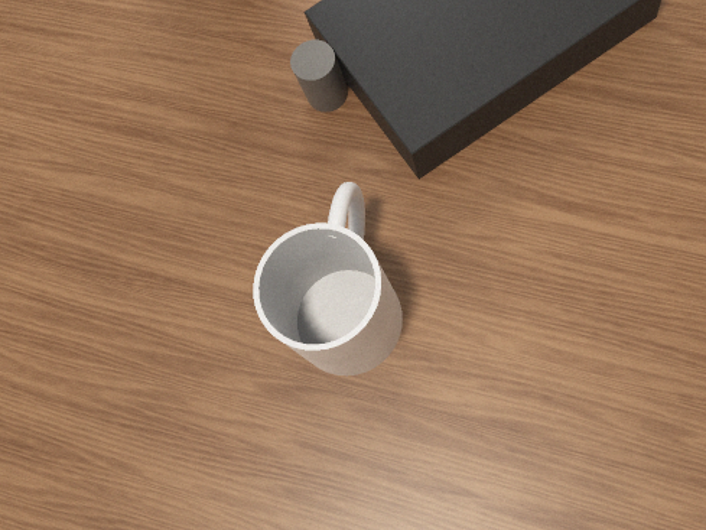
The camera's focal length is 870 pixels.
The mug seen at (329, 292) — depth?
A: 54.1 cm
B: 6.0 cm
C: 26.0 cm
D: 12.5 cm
A
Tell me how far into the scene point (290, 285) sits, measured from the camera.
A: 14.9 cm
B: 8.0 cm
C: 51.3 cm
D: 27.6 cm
C
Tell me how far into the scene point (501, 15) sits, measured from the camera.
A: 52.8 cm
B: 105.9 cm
A
